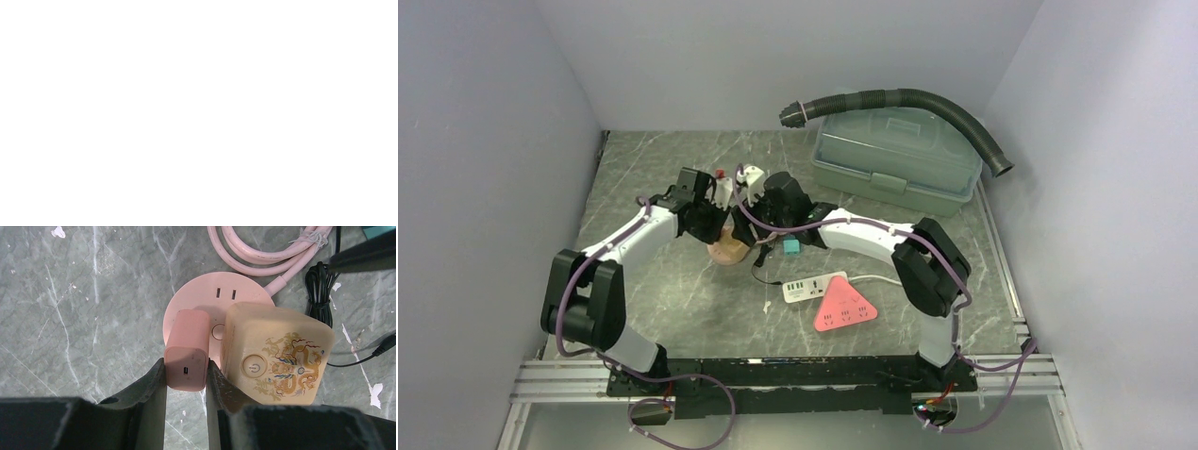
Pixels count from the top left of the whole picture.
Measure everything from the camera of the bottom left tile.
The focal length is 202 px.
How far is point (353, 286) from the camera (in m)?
0.184
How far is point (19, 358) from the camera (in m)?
0.227
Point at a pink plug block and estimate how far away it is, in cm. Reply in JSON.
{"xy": [188, 348], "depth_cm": 12.2}
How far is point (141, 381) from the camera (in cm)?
9.8
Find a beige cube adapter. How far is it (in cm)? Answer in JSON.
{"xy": [280, 357], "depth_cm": 11.4}
